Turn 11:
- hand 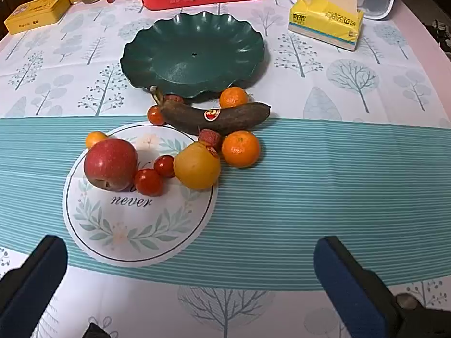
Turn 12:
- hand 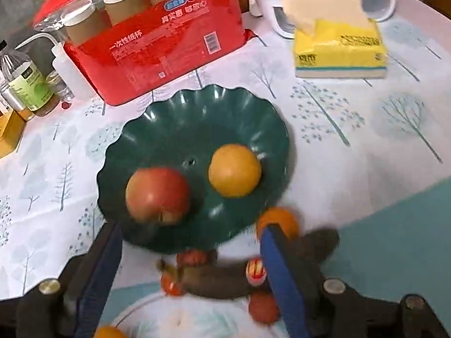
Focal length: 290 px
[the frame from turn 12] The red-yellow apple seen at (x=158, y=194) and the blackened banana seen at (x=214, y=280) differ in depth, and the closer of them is the blackened banana.
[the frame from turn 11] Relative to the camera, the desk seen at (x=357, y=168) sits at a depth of 332 mm.
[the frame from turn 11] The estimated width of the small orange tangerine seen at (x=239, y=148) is 45 mm.
